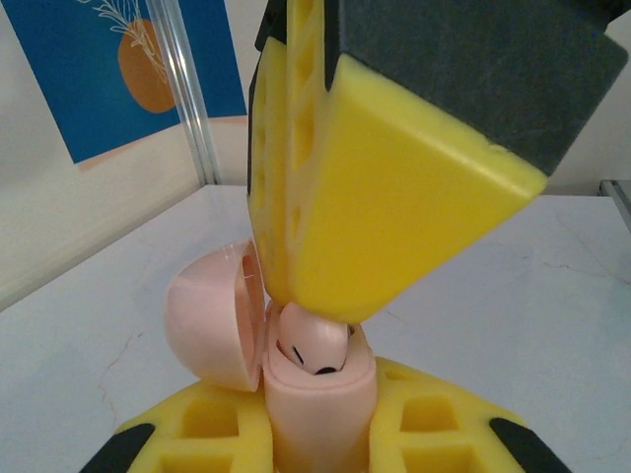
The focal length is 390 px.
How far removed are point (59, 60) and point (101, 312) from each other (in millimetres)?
387

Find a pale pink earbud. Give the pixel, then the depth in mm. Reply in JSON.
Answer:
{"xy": [314, 347], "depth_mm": 63}

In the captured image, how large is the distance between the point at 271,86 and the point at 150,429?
0.233ft

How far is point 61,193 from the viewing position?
0.57 metres

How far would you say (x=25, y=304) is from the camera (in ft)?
1.60

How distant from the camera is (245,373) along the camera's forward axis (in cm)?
6.3

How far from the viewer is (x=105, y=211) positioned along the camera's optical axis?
64.3cm

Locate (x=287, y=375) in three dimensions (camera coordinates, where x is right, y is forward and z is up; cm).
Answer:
(-0.5, 6.2, -2.3)

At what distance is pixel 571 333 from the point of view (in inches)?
12.91

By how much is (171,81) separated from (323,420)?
82.2 centimetres

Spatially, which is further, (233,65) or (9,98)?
(233,65)

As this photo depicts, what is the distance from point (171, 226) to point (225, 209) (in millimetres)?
95

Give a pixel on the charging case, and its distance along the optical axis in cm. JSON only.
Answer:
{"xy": [315, 414], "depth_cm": 6.1}

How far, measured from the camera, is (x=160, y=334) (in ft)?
1.31

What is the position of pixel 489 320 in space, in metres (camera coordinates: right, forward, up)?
(0.160, 0.355, -0.078)

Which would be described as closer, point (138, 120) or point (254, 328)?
point (254, 328)

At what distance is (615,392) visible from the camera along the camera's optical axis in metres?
0.28

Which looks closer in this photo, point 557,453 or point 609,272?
point 557,453

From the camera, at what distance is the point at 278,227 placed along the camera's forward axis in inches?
3.02
